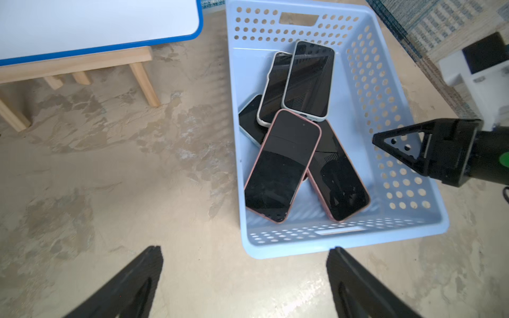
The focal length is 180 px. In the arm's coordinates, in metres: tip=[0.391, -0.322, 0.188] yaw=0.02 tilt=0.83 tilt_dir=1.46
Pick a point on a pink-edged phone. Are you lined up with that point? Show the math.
Pink-edged phone: at (334, 179)
Spot straight below the gripper: (230, 236)
Offset right in the picture ≈ 0.158 m
Offset up in the picture ≈ 0.076 m
Picture right, in the arm's axes = (cos(yaw), sin(yaw)) = (cos(0.02), sin(0.02)) = (1.000, 0.020)
Picture up, in the arm's axes = (-sin(yaw), cos(yaw)) = (-0.020, 1.000)
Move = offset right * picture right + offset up * picture up = 0.158 * (1.000, 0.020) + 0.076 * (-0.020, 1.000) = (0.156, 0.079) m
Goal = tip + move = (0.391, -0.322) + (0.156, 0.079) = (0.547, -0.243) m
Length of the move = sqrt(0.156^2 + 0.079^2) = 0.175 m
Lined up (within 0.02 m)? 0.175 >= 0.02, so no
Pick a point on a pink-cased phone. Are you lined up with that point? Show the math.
Pink-cased phone: at (280, 110)
Spot straight below the gripper: (230, 236)
Offset right in the picture ≈ 0.070 m
Offset up in the picture ≈ 0.172 m
Picture right, in the arm's axes = (cos(yaw), sin(yaw)) = (cos(0.02), sin(0.02)) = (1.000, 0.020)
Picture up, in the arm's axes = (-sin(yaw), cos(yaw)) = (-0.020, 1.000)
Move = offset right * picture right + offset up * picture up = 0.070 * (1.000, 0.020) + 0.172 * (-0.020, 1.000) = (0.067, 0.173) m
Goal = tip + move = (0.391, -0.322) + (0.067, 0.173) = (0.458, -0.149) m
Length of the move = sqrt(0.067^2 + 0.173^2) = 0.186 m
Lined up (within 0.02 m)? 0.186 >= 0.02, so no
